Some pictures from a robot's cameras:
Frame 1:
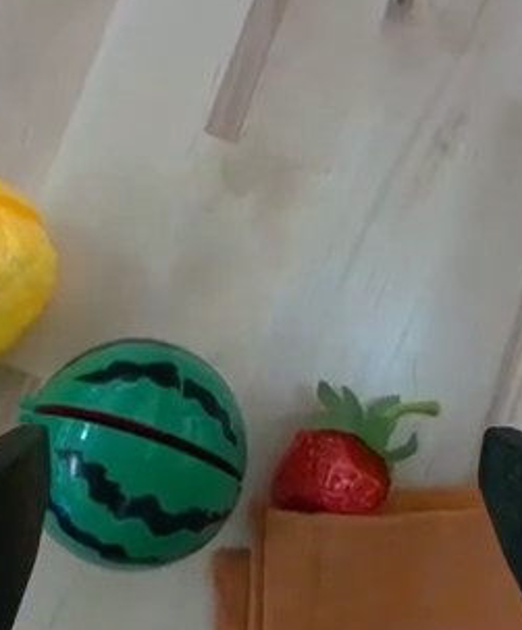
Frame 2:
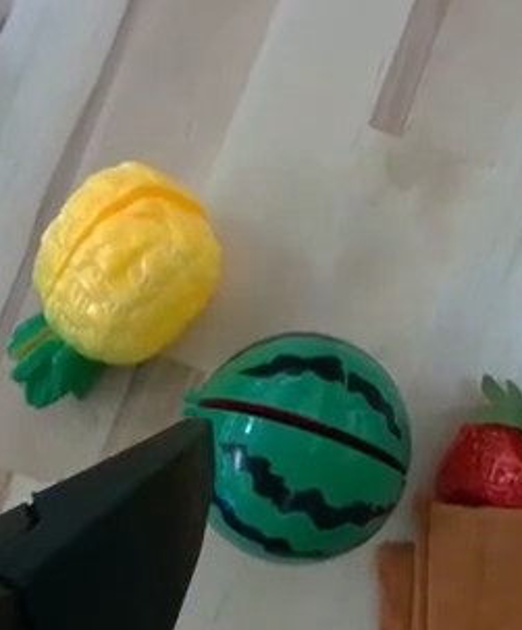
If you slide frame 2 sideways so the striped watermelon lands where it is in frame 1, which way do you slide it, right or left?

left

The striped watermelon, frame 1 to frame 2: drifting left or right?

right

